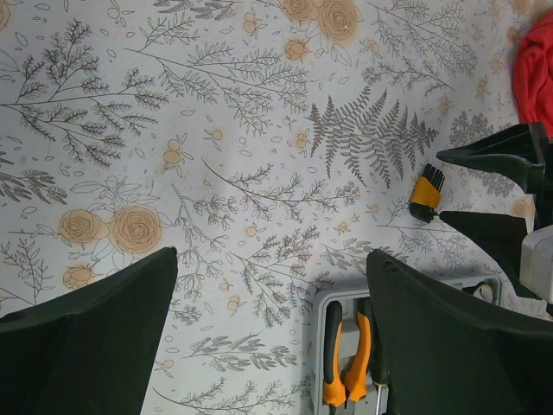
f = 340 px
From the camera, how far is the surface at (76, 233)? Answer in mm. 255 millimeters.
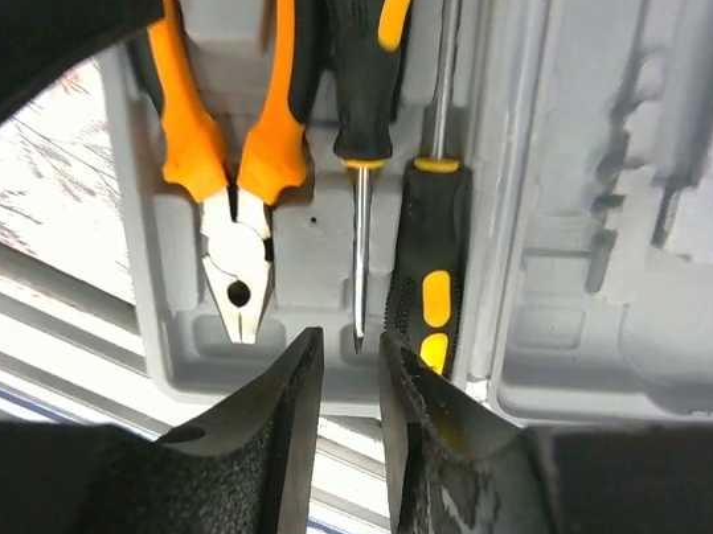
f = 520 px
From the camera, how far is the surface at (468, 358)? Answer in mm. 186 millimeters.
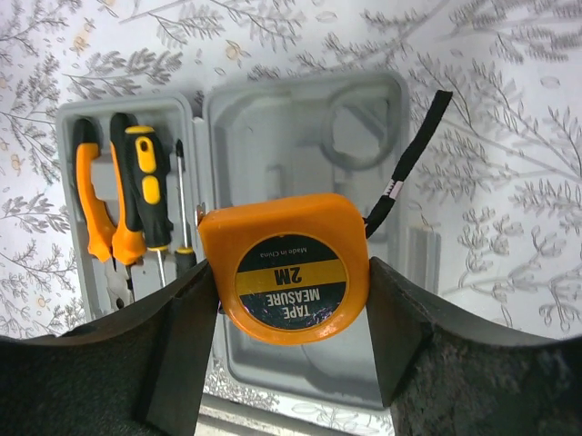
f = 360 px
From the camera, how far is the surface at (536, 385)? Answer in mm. 48 millimeters.
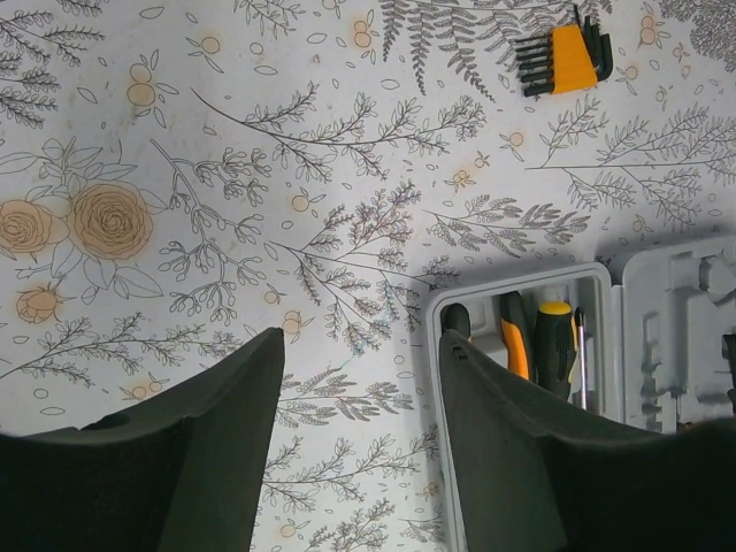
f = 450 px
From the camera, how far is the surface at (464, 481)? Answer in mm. 114 millimeters.
